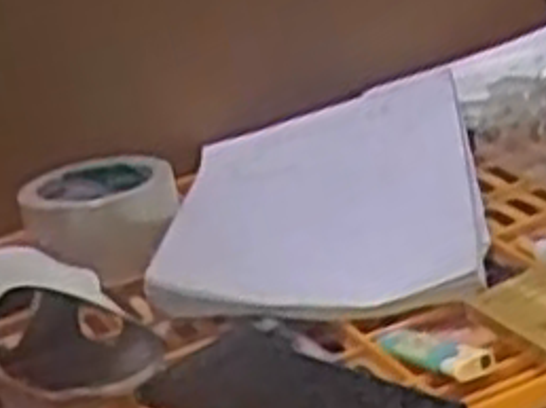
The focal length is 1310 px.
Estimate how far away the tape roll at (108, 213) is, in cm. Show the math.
Edge pixels: (16, 200), (180, 200)
True span: about 11.3 cm
Span in the image = 180 - 16 = 164 px
Distance = focal length * true span / span in the image = 1310 * 11.3 / 164 = 90.3 cm
